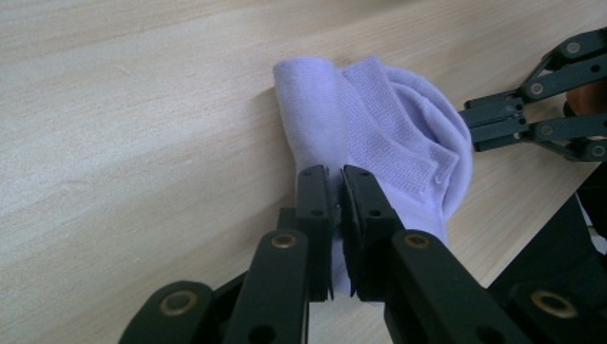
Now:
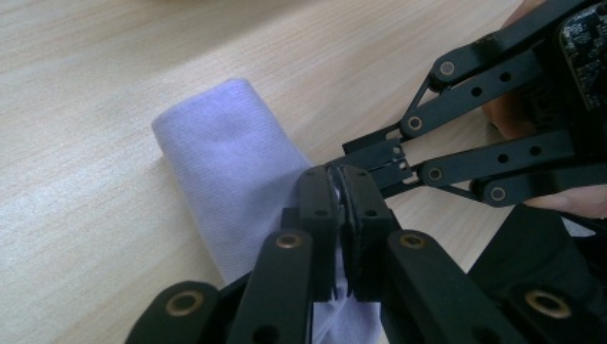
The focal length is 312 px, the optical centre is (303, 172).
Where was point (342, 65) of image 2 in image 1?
[449, 53]
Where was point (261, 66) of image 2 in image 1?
[392, 41]
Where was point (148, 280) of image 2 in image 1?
hidden
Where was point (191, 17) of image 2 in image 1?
out of view
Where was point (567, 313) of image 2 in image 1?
on the gripper
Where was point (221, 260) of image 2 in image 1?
hidden
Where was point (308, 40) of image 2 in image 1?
[426, 27]
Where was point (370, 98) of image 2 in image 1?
[466, 84]
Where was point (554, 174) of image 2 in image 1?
out of view
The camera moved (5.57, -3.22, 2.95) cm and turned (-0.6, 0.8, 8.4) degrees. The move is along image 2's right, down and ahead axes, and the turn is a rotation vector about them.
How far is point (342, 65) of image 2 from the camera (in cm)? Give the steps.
Match in image 1: (449, 53)
Lens distortion: small
Corrected for the turn = (449, 53) rotated by (0.6, -0.8, -8.4) degrees = (425, 30)
Shift in x = 425 - 342 = 83 px
Pixels from centre = 425 - 303 = 122 px
Depth = (focal length * move right - pixels from centre * move ahead) / shift = (312 * 5.57 - 122 * 2.95) / 83 = (1737.84 - 359.9) / 83 = 1377.94 / 83 = 16.6 cm
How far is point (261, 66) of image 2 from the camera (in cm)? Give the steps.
Match in image 1: (392, 41)
Lens distortion: small
Corrected for the turn = (392, 41) rotated by (0.6, -0.8, -8.4) degrees = (367, 26)
Shift in x = 367 - 261 = 106 px
Pixels from centre = 367 - 303 = 64 px
Depth = (focal length * move right - pixels from centre * move ahead) / shift = (312 * 5.57 - 64 * 2.95) / 106 = (1737.84 - 188.8) / 106 = 1549.04 / 106 = 14.6 cm
